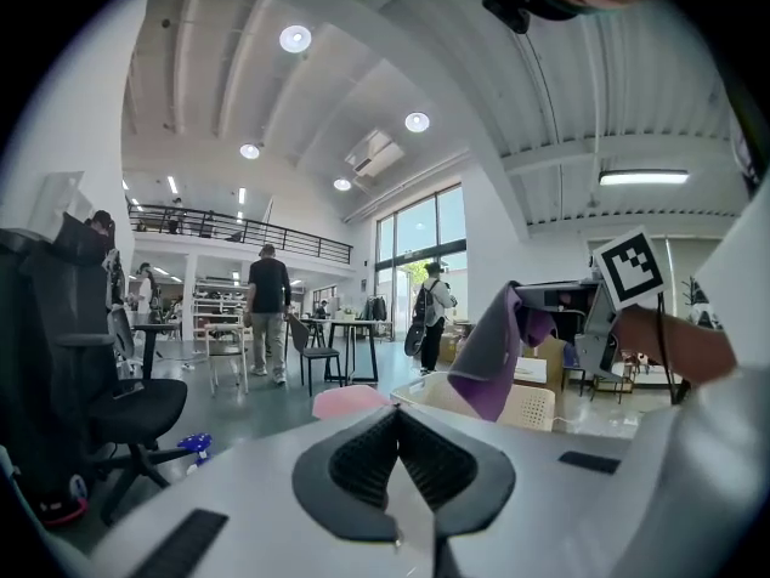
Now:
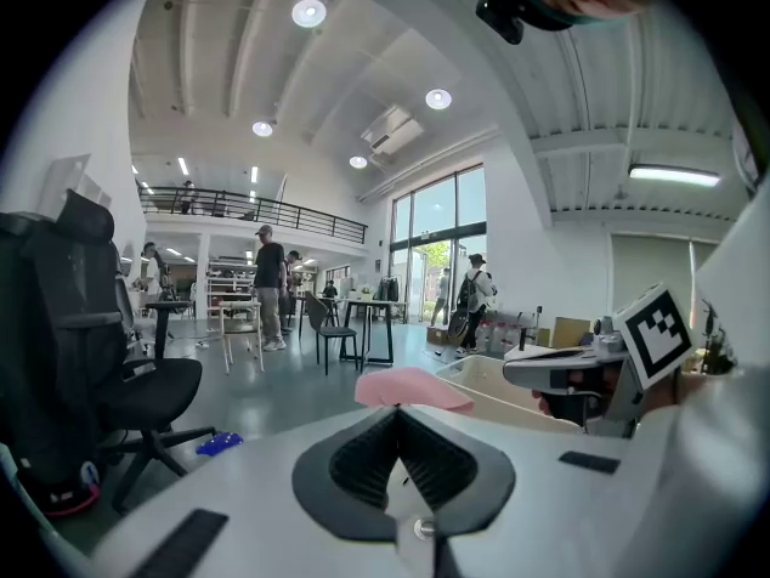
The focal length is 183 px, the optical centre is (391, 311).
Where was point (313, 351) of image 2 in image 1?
[298, 373]
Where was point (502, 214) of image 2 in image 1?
[481, 230]
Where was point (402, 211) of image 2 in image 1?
[386, 232]
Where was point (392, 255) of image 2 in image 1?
[378, 274]
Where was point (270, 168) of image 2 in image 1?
[257, 189]
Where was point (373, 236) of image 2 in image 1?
[358, 256]
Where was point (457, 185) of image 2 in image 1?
[437, 204]
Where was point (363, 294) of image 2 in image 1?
[346, 315]
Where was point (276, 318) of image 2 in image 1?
[262, 340]
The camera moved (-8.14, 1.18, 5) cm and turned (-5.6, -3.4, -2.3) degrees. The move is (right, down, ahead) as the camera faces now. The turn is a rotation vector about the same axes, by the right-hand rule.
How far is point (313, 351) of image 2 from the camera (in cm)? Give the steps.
Match in image 1: (298, 373)
Lens distortion: too large to triangulate
Estimated depth: about 237.5 cm
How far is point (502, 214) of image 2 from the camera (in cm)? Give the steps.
Match in image 1: (481, 230)
Lens distortion: too large to triangulate
Estimated depth: about 312.3 cm
